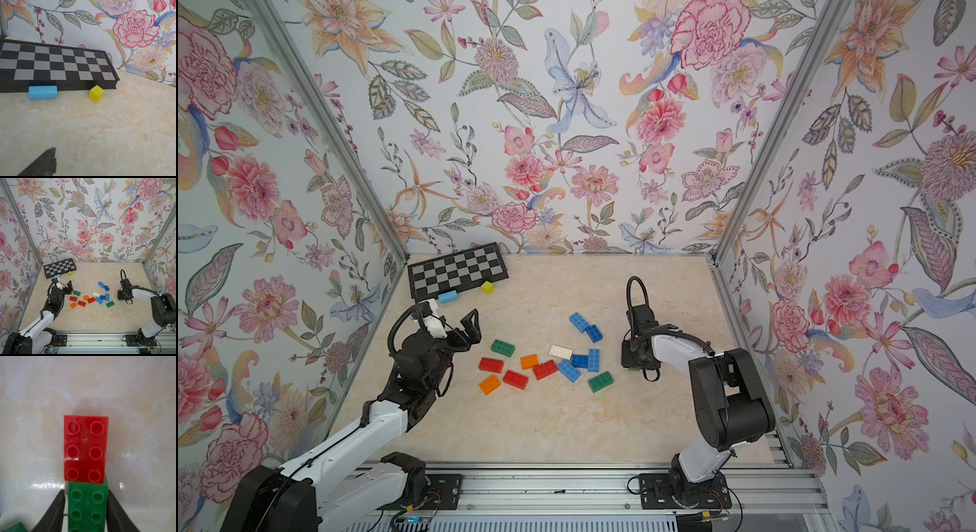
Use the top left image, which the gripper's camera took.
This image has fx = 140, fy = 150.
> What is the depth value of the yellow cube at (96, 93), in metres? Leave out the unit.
0.366
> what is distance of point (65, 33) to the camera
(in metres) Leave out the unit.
0.508
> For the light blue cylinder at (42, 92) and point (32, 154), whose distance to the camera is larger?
light blue cylinder at (42, 92)
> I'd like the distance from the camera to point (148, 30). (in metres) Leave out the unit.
0.432
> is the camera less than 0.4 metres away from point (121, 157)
yes
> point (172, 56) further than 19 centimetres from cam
yes
